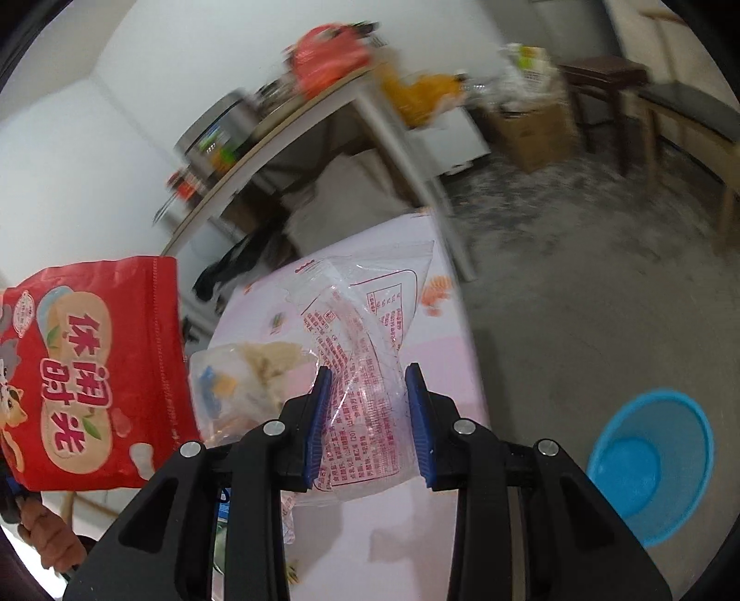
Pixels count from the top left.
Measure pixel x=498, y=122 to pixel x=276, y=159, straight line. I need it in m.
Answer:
1.265 m
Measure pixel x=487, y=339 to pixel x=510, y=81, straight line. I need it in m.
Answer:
1.129 m
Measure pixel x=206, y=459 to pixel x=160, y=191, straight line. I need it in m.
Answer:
2.345 m
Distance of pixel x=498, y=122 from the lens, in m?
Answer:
1.006 m
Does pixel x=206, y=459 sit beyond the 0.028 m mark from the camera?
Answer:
yes
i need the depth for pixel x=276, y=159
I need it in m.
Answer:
1.519 m
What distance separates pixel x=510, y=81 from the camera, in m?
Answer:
0.840 m
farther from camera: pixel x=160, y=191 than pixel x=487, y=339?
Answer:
yes
